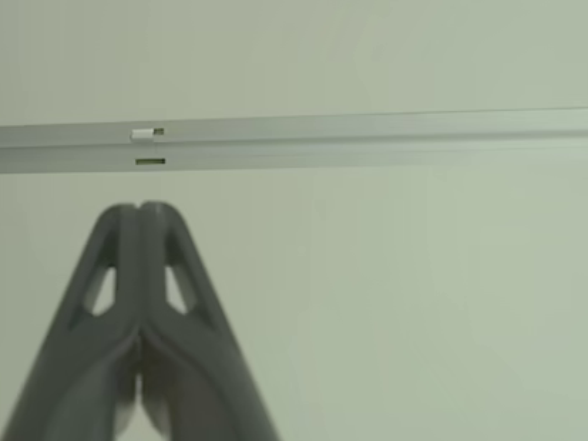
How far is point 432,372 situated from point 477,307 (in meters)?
0.12

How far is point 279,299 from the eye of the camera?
90.1cm

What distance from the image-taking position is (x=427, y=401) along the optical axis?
40.82 inches

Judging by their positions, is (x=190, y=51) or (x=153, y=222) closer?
(x=153, y=222)

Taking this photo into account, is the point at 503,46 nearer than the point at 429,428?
Yes

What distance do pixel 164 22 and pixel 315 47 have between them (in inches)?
6.03

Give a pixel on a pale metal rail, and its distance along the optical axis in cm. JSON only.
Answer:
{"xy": [415, 133], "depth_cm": 79.2}

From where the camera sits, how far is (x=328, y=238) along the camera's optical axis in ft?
2.81

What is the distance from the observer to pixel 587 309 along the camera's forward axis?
974 mm

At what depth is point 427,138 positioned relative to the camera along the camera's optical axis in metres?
0.80

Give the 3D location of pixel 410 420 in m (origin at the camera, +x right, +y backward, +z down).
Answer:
(0.156, -1.052, 0.279)

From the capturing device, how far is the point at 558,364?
3.368 ft

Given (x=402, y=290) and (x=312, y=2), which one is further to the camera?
(x=402, y=290)

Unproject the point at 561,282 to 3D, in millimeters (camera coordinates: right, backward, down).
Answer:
(312, -939, 73)

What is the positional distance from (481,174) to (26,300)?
57.1 centimetres

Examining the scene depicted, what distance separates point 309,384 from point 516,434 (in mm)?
320

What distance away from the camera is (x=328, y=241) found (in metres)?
0.86

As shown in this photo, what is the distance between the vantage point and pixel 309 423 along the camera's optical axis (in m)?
1.03
